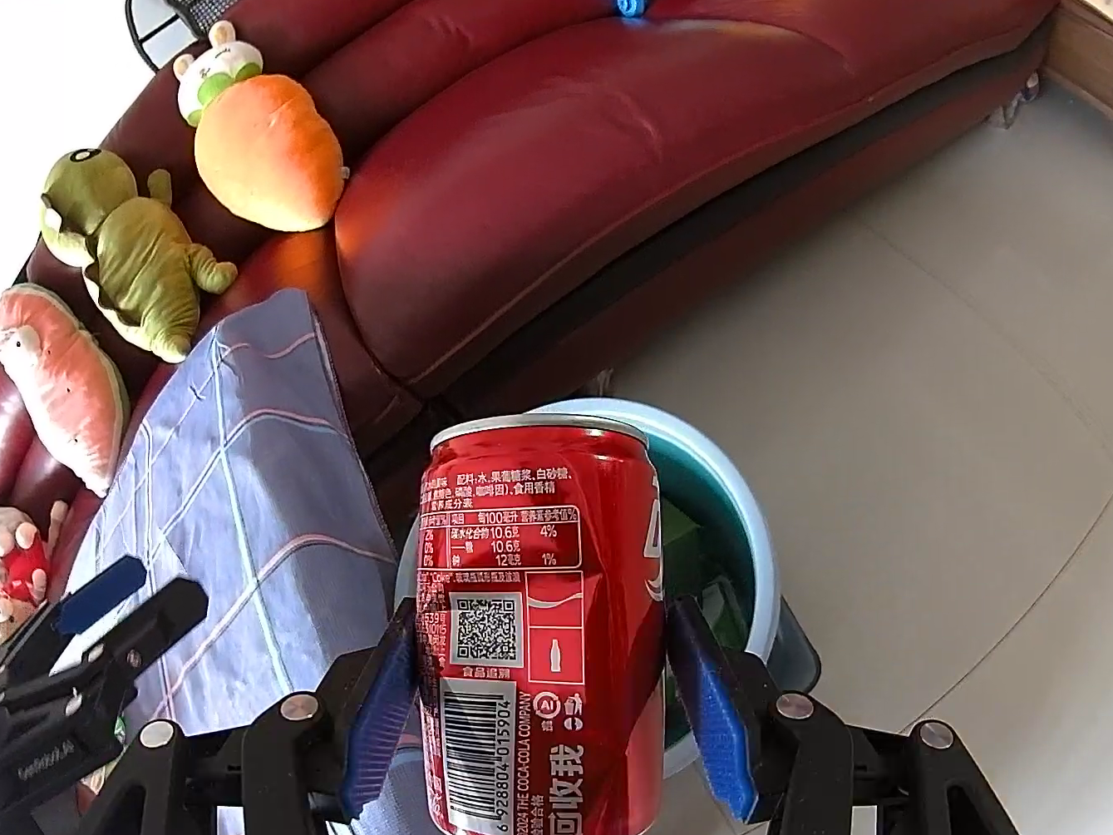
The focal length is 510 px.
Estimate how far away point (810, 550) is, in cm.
61.5
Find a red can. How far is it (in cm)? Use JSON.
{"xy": [539, 542], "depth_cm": 9.1}
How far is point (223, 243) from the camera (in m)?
0.729
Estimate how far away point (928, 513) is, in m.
0.551
